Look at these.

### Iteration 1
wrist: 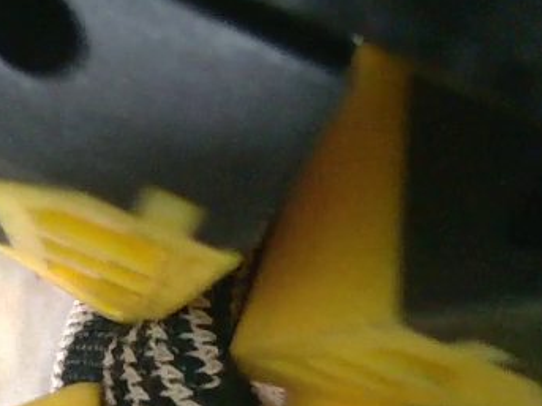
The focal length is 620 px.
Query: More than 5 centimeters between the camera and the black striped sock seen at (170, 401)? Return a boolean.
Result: true
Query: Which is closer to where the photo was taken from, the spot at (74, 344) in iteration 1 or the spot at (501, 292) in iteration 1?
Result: Closer: the spot at (501, 292) in iteration 1

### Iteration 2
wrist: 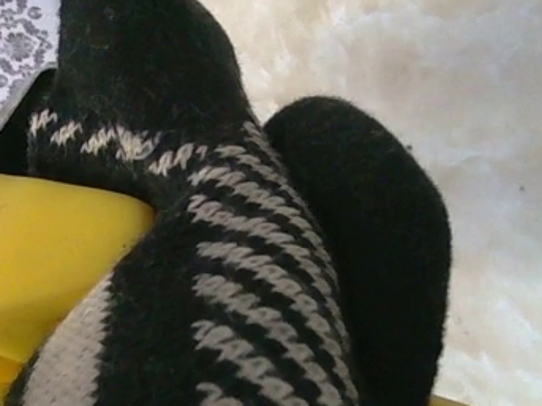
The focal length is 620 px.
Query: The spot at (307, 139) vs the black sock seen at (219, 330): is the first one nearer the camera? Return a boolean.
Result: false

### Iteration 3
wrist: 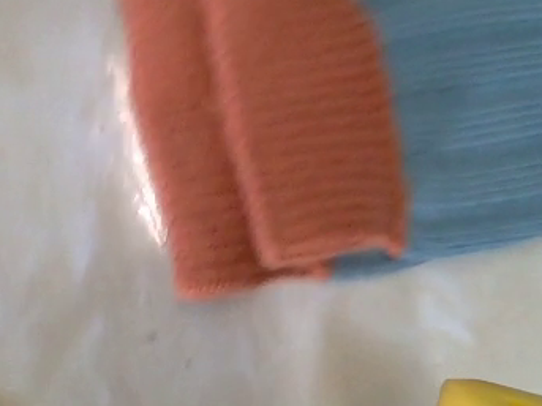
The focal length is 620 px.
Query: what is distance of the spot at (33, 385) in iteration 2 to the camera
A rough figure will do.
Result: Roughly 7 centimeters.
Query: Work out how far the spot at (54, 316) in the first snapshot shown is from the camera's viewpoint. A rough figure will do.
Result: Depth: 11 centimeters.
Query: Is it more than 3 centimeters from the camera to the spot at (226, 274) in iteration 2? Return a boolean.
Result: true
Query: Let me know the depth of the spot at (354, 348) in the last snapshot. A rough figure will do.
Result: Roughly 14 centimeters.
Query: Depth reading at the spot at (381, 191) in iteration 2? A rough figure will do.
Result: Roughly 8 centimeters from the viewpoint.
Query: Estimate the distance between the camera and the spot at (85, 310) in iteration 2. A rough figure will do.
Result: Depth: 7 centimeters.
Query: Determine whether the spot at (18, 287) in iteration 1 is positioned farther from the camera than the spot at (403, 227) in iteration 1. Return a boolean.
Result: true
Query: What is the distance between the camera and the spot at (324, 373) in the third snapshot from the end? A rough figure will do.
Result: It's about 6 centimeters away.
